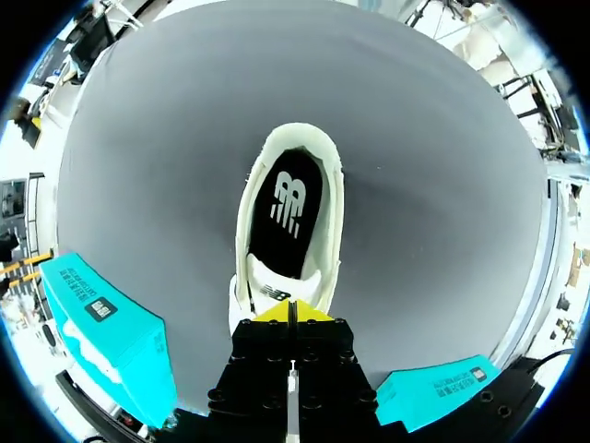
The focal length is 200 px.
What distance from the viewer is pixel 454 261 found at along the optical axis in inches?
8.92

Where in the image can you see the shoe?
(333, 217)

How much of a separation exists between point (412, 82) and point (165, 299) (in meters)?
0.515

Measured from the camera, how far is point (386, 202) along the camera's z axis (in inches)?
8.66

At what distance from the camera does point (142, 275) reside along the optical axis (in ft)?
0.799

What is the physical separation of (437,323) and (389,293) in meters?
0.142

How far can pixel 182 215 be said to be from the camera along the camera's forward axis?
0.753 ft

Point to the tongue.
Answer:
(275, 292)

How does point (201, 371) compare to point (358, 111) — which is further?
point (201, 371)

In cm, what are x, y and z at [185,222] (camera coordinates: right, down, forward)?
(-14.3, -0.4, 23.0)

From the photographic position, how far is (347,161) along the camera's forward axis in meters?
0.216

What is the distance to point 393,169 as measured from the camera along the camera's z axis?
0.215 metres

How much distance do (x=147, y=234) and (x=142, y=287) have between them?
99 millimetres

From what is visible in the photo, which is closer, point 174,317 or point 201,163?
point 201,163

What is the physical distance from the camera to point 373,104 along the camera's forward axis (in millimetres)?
204

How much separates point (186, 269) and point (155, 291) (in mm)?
88

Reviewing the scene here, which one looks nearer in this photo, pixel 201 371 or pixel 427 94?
pixel 427 94

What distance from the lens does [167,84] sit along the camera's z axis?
0.672 ft

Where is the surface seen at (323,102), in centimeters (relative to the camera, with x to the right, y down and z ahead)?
(3.7, -15.4, 20.7)
